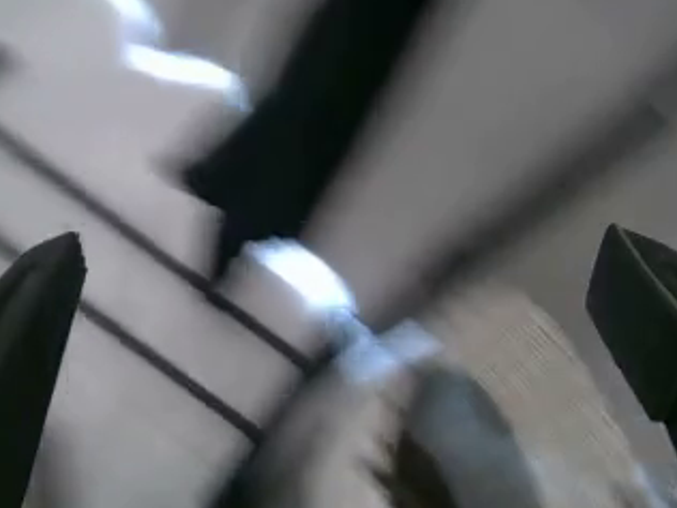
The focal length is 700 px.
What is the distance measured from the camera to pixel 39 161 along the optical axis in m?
1.04

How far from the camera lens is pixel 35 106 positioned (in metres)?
1.07

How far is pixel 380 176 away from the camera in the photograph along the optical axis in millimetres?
1161

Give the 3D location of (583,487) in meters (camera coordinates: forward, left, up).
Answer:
(0.761, -0.263, -0.252)

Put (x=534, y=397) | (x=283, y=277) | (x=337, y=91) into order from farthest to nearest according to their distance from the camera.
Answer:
1. (x=283, y=277)
2. (x=534, y=397)
3. (x=337, y=91)

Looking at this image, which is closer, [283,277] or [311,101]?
[311,101]

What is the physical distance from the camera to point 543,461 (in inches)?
32.10

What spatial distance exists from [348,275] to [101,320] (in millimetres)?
410

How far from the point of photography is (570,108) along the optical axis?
0.94 metres

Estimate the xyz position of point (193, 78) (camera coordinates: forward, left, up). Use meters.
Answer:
(1.213, 0.257, 0.310)

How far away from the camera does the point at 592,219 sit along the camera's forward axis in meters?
1.04

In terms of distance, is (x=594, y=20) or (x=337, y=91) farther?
(x=594, y=20)

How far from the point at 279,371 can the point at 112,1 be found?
715 mm

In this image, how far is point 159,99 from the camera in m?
1.17

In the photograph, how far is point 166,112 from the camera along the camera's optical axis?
1164 mm

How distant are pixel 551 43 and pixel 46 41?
2.594 feet

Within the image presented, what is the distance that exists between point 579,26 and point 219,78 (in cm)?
62.3

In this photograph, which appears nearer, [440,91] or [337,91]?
[337,91]

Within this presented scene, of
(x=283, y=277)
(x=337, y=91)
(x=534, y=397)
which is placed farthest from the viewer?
(x=283, y=277)

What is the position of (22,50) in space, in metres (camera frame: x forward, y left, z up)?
(1.100, 0.517, 0.333)

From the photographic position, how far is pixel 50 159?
104.5cm

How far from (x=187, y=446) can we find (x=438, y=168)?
56.5 cm

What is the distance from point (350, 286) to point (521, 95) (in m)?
0.41
